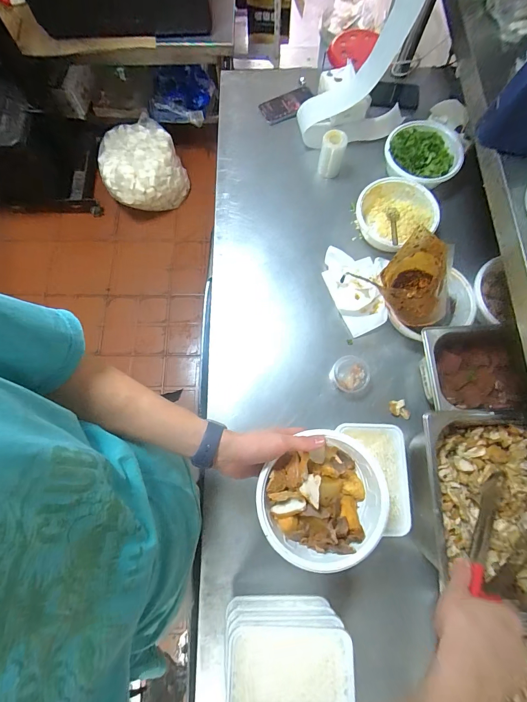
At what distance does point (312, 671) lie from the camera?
43.4 cm

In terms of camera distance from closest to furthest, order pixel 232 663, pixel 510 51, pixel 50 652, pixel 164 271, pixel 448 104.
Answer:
pixel 50 652 → pixel 232 663 → pixel 510 51 → pixel 448 104 → pixel 164 271

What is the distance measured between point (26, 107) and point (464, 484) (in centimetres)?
201.9

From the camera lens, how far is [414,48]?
803mm

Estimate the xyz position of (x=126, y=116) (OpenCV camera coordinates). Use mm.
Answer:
(-737, -1258, 1743)

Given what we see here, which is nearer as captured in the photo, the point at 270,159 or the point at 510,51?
the point at 510,51

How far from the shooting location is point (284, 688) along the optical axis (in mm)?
429

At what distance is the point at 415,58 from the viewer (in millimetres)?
831

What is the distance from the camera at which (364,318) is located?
26.70 inches

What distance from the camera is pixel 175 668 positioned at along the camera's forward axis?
113.8 centimetres

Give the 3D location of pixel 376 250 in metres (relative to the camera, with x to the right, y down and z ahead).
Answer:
(0.253, -0.226, 0.732)

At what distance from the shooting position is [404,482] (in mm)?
528

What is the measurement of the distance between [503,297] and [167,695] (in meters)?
1.608

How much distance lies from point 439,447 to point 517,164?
0.457 meters

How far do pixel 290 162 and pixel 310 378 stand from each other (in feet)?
1.777

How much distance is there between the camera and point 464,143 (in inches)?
29.25

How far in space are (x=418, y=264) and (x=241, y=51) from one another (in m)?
2.363

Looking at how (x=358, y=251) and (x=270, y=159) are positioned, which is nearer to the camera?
(x=358, y=251)

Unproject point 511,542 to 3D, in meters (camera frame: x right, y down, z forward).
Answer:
(0.381, 0.295, 0.500)

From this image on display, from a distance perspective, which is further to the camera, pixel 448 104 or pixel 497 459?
pixel 448 104

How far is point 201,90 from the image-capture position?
160.7 centimetres

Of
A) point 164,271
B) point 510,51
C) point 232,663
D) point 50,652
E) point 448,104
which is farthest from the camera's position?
point 164,271

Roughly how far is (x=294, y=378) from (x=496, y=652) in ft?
1.494
